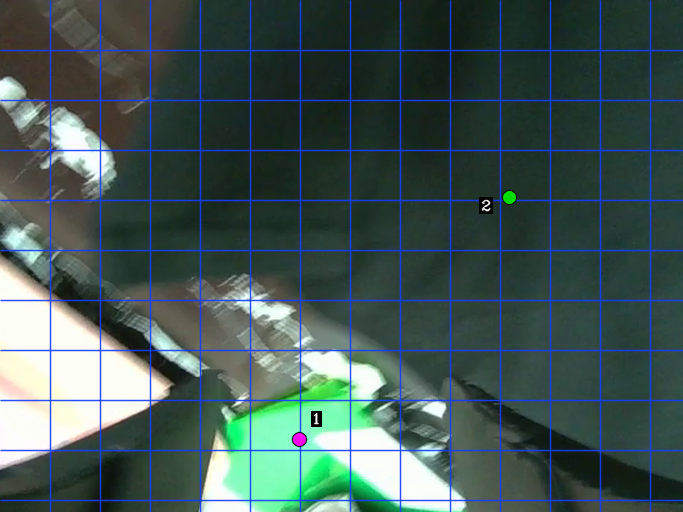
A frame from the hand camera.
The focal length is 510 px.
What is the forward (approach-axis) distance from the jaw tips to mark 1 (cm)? 5.8
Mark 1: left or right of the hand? left
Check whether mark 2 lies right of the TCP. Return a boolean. true
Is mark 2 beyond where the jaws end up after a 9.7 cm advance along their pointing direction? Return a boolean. false
